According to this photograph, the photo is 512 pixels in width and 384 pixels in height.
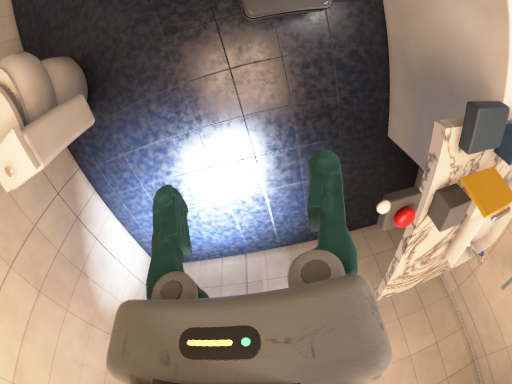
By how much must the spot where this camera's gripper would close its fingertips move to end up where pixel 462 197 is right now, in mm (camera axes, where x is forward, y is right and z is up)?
(335, 637, -23)

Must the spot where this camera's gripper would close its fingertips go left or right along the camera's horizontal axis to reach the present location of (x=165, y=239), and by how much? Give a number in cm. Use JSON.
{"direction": "left", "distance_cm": 3.3}

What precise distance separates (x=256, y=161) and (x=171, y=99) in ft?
2.27

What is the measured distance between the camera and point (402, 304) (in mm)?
1327

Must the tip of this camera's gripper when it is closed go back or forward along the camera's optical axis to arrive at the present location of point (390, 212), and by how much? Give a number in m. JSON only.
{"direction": "forward", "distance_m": 0.380}

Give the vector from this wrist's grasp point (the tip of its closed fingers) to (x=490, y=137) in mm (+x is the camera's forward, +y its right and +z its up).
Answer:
(219, 660, 146)

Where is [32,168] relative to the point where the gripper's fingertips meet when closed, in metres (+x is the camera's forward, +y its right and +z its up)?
(0.358, -0.782, 0.077)

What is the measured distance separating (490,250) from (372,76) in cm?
137.6

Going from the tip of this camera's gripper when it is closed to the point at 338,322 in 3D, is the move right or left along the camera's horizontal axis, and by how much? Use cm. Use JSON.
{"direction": "right", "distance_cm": 2.4}

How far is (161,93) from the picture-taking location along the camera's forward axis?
1132 mm

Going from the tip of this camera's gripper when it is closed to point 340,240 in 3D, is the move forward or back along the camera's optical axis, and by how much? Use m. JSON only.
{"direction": "back", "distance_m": 0.052}

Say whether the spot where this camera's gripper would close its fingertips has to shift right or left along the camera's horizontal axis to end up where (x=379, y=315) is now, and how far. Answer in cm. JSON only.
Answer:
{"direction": "right", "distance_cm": 3.3}

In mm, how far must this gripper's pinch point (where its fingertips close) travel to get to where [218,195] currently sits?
1552

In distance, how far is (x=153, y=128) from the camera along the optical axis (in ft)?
4.16

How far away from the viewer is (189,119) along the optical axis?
1.26 meters

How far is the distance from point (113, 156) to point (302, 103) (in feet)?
4.48

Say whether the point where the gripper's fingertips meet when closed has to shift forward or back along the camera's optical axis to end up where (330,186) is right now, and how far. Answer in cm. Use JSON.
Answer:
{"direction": "back", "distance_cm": 3.0}

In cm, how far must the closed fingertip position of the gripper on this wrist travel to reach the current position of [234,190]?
151.3

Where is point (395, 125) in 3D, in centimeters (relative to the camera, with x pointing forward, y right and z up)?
(122.3, 94.0, 44.8)

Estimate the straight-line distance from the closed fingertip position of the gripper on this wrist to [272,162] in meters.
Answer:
1.39
